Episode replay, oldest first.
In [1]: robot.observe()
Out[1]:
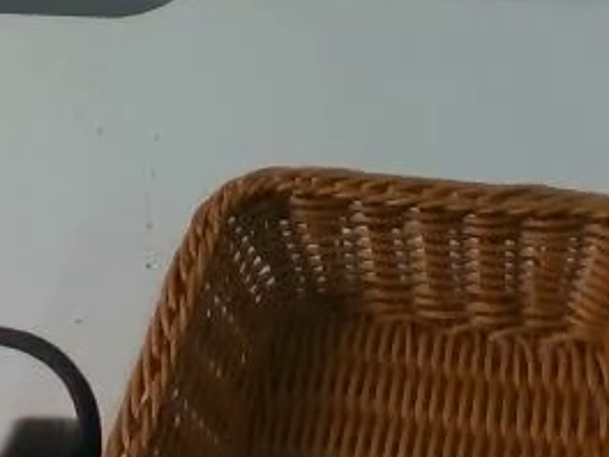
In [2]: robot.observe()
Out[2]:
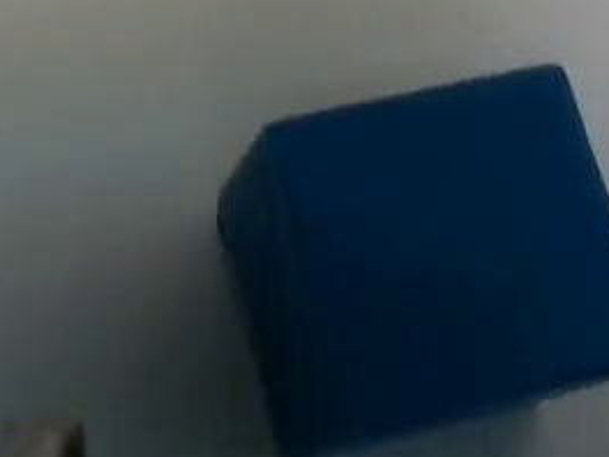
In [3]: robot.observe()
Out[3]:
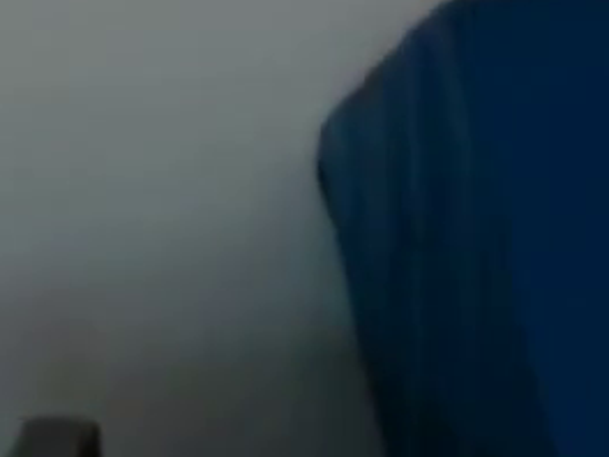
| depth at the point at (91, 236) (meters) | 0.149 |
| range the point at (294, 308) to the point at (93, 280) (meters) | 0.022 |
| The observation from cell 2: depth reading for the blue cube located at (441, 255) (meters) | 0.207 |
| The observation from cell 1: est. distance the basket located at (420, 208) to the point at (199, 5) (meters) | 0.264 |
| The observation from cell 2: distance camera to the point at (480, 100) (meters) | 0.216 |
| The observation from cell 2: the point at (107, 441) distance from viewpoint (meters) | 0.248 |
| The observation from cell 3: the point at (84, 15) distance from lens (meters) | 0.153 |
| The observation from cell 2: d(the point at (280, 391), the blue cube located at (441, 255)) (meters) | 0.043 |
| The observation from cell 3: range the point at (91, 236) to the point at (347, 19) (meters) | 0.038 |
